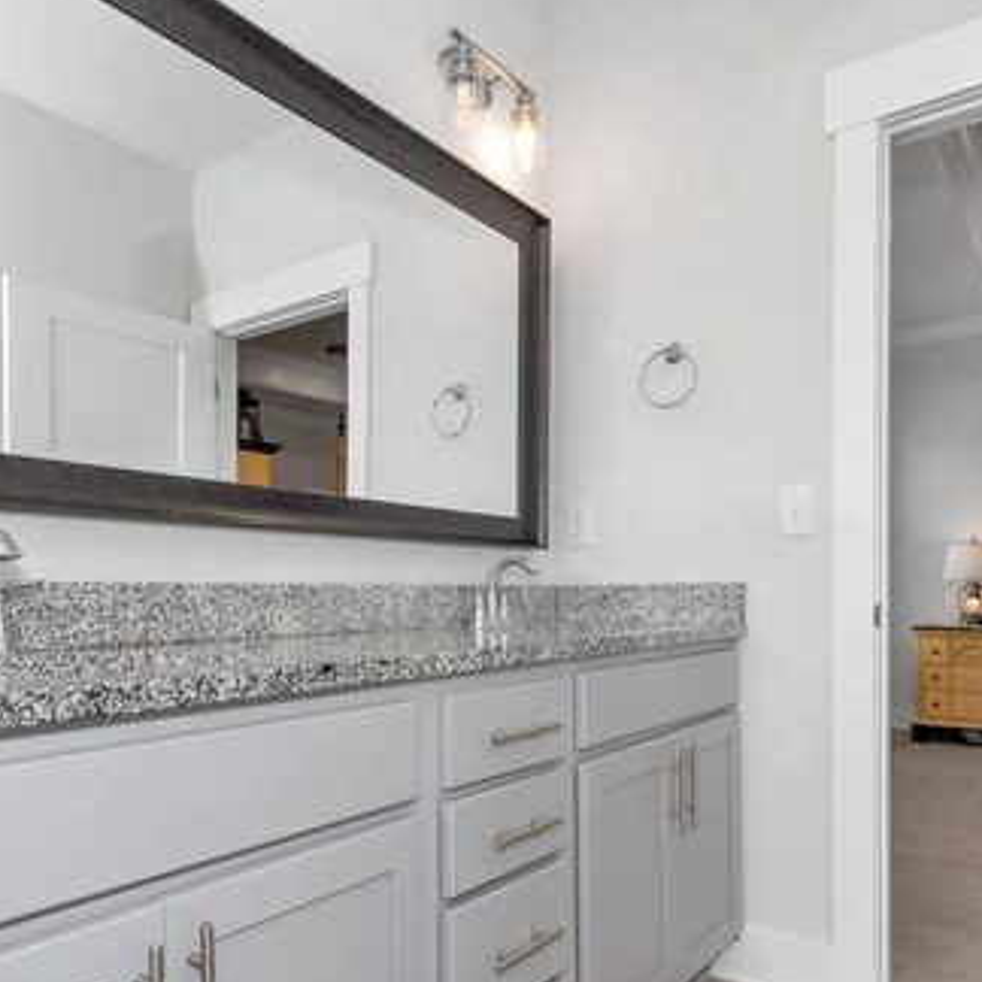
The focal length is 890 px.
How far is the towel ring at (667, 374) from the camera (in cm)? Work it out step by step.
Opposite edges: (668, 342), (668, 410)
Actual size ≈ 17.2 cm
Size in pixels = 410 - 342 = 68 px
Distance = focal length * actual size / size in pixels = 890 * 17.2 / 68 = 225.1 cm
